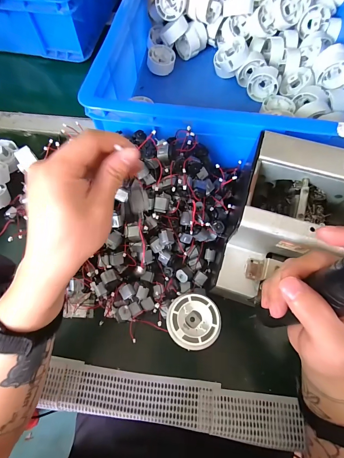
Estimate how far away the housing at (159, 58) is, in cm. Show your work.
Opposite edges: (161, 44), (161, 76)
Actual size ≈ 6.4 cm
Size in the image = 76 − 44 = 32 px
Focal length ≈ 260 px
Depth = focal length × actual size / size in the image = 260 × 6.4 / 32 = 52.0 cm
